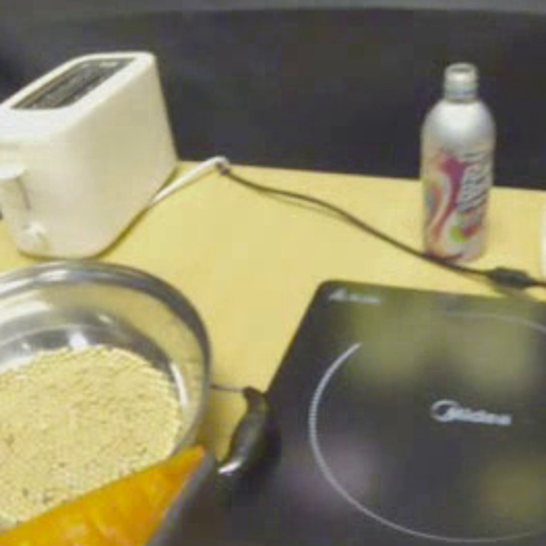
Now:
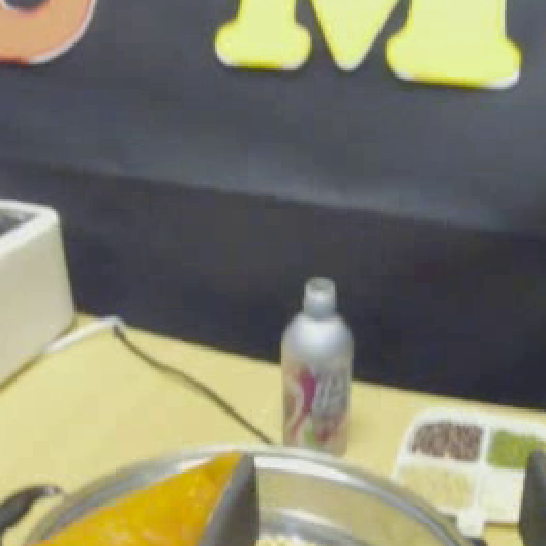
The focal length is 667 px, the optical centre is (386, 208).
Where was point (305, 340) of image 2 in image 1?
[447, 126]
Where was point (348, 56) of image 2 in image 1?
out of view
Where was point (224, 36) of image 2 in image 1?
out of view
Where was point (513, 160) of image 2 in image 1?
out of view
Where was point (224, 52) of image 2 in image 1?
out of view
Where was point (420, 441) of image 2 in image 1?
out of view
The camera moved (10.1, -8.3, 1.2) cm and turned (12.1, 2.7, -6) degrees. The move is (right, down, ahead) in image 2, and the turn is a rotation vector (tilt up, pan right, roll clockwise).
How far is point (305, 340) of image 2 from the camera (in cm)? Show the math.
In image 1: (447, 126)
Lens distortion: too large to triangulate
Estimated depth ≈ 54.8 cm
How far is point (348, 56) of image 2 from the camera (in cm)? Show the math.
In image 1: out of view, so can't triangulate
Estimated depth ≈ 72.7 cm
